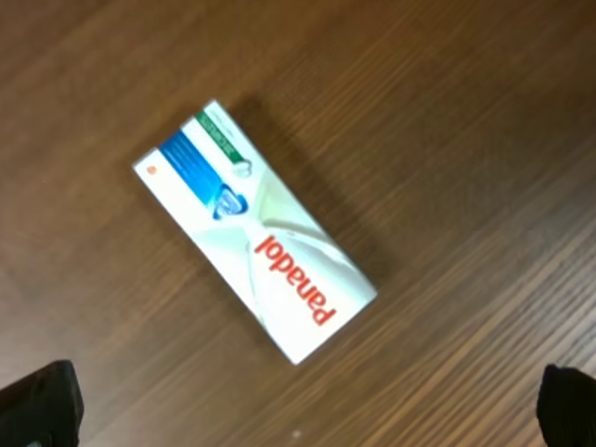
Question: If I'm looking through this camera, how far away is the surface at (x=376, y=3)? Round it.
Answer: Approx. 26 cm.

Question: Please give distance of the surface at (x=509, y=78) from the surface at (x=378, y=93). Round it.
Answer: Approx. 7 cm.

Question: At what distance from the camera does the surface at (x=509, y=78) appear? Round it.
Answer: Approx. 25 cm.

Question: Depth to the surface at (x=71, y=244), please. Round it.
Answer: Approx. 25 cm.

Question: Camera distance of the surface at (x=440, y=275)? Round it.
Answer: Approx. 25 cm.

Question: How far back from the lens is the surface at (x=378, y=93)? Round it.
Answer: Approx. 25 cm.

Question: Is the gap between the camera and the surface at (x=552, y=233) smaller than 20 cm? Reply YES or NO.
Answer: NO.

